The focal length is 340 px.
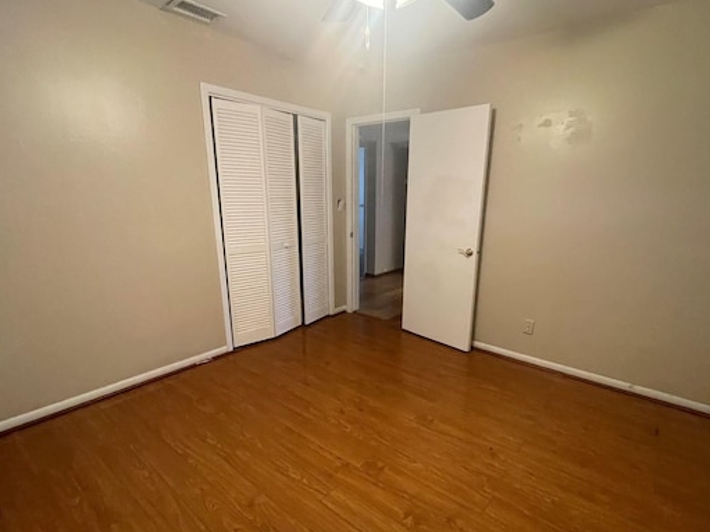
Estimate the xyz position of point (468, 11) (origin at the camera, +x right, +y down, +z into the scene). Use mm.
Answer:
(543, -1174, 1644)

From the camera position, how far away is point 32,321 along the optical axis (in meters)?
2.01

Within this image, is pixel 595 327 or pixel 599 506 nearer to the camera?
pixel 599 506

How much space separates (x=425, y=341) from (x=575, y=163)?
5.89ft

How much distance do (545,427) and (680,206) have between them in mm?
1528

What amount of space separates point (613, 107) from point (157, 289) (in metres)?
3.17

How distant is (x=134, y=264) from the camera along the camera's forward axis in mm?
2318

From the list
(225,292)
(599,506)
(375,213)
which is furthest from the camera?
(375,213)

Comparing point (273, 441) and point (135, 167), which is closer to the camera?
point (273, 441)

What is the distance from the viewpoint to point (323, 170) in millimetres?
3319

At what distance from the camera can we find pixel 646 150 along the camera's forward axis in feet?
6.52

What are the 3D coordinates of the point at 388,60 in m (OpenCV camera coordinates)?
(0.31, -1.74, 3.04)

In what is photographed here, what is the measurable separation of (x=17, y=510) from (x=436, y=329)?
2.64 meters

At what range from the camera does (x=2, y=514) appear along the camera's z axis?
145 cm

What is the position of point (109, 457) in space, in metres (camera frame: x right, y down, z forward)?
(-1.20, 0.95, 1.73)

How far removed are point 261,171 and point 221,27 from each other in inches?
36.2

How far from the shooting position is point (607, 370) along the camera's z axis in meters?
2.22

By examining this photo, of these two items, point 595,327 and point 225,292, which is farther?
point 225,292

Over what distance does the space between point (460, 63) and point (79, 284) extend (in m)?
2.98

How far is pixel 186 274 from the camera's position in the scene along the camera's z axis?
101 inches

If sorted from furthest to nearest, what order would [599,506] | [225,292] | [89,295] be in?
[225,292] → [89,295] → [599,506]

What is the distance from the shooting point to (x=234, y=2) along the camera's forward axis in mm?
2184

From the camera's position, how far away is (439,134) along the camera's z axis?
274 centimetres
